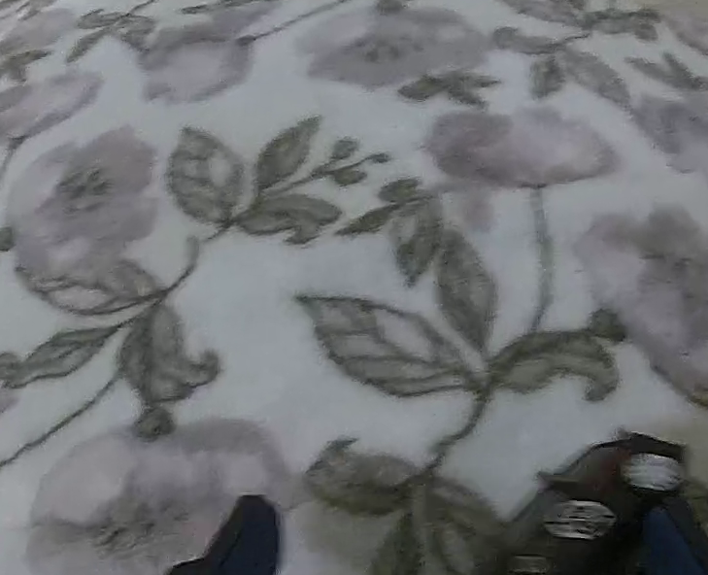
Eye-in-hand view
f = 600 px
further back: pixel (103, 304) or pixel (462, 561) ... Pixel (103, 304)
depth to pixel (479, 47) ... 0.236 metres
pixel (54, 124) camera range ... 0.227 metres
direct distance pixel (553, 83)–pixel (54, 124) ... 0.207 metres
